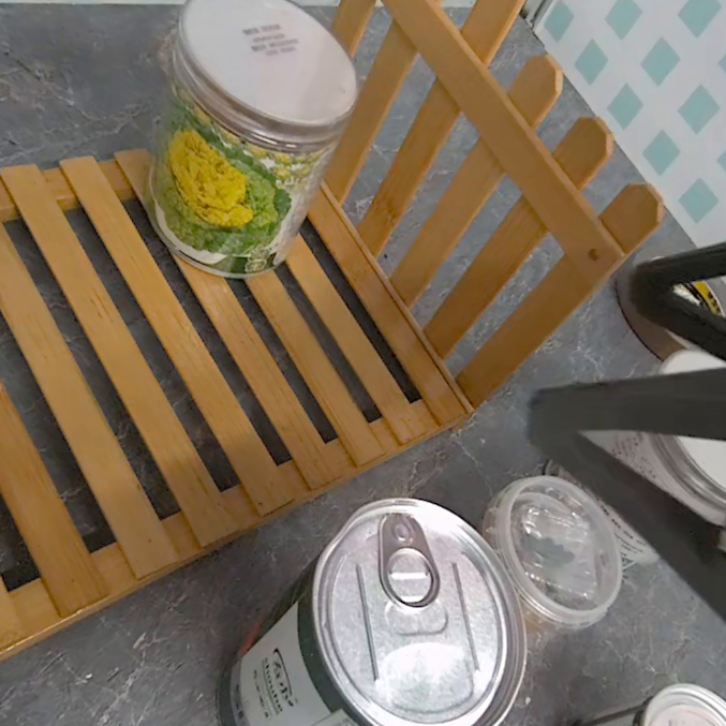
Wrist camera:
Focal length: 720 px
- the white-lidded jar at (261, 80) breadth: 8 cm
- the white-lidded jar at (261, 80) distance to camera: 31 cm
